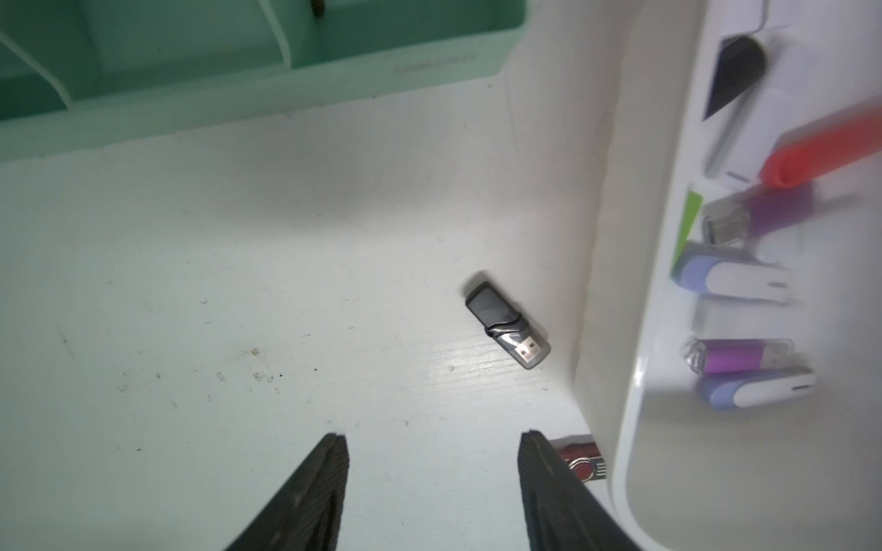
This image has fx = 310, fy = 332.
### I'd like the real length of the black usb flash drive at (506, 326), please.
54 mm, roughly.

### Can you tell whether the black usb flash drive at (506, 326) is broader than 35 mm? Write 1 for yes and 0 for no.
0

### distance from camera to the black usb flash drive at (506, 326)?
It's about 164 mm away.

